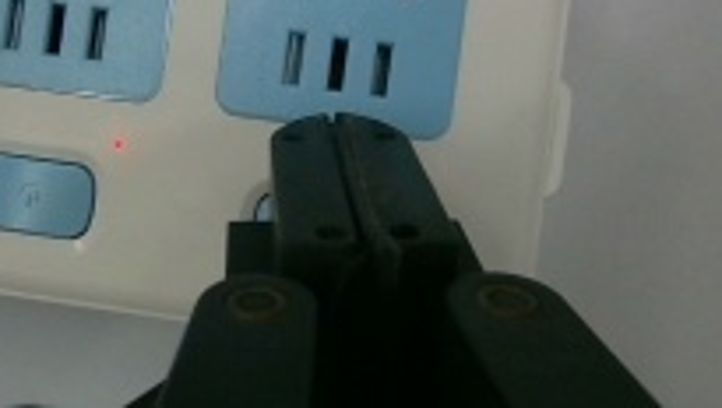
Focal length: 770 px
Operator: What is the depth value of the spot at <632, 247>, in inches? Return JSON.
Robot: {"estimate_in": 5.7}
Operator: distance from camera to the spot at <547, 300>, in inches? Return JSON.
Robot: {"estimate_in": 3.0}
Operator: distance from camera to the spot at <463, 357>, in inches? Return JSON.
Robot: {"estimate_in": 2.8}
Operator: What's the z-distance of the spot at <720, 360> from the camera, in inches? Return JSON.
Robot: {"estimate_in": 5.8}
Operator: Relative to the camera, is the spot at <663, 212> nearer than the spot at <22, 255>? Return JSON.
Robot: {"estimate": false}
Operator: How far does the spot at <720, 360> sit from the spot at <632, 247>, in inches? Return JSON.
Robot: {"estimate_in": 1.0}
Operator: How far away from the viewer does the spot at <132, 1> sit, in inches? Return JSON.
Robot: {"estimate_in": 4.2}
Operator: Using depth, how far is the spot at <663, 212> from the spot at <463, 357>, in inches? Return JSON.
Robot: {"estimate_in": 3.5}
